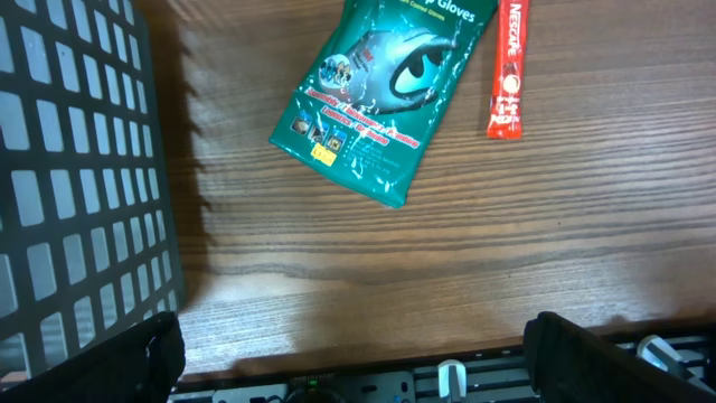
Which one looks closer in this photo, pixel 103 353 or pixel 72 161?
pixel 103 353

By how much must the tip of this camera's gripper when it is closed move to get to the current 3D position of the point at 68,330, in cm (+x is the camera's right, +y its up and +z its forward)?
(-14.8, -3.2, 8.9)

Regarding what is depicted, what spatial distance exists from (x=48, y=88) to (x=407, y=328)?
0.341m

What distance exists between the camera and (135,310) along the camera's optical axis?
0.251 meters

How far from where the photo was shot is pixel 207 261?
365 mm

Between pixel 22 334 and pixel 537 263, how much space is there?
0.391m

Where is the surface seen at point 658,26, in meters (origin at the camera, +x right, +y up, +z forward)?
(0.288, 0.170, 0.345)

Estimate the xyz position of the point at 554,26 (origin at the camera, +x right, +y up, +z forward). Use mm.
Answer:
(188, 169, 345)

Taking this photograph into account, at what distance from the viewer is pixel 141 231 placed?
274 mm

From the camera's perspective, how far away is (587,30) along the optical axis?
345 millimetres

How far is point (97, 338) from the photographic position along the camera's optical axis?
0.206 m

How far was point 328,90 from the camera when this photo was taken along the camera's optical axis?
33.0 centimetres

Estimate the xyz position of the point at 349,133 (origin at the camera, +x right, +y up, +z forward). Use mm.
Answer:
(-8, 64, 336)

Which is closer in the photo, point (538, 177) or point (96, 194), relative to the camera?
point (96, 194)

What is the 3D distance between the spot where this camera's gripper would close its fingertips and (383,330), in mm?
297

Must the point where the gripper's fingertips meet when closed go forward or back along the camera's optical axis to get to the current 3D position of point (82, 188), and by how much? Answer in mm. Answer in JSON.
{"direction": "forward", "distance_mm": 115}

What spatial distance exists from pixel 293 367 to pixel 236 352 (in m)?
0.061

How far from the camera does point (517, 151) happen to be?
35.6cm

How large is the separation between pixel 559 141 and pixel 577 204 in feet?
0.216

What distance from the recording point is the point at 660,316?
37.5cm

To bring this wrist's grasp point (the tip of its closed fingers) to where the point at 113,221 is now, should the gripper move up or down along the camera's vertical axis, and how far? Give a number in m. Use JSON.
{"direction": "up", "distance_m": 0.022}

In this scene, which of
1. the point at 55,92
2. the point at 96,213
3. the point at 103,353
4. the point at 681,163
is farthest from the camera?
the point at 681,163

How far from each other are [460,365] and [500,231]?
0.452 feet

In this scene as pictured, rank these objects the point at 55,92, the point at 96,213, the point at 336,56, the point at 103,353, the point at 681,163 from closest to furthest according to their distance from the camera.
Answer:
the point at 103,353, the point at 55,92, the point at 96,213, the point at 336,56, the point at 681,163

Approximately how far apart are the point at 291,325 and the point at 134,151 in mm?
217

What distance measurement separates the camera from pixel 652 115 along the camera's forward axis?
1.161 feet
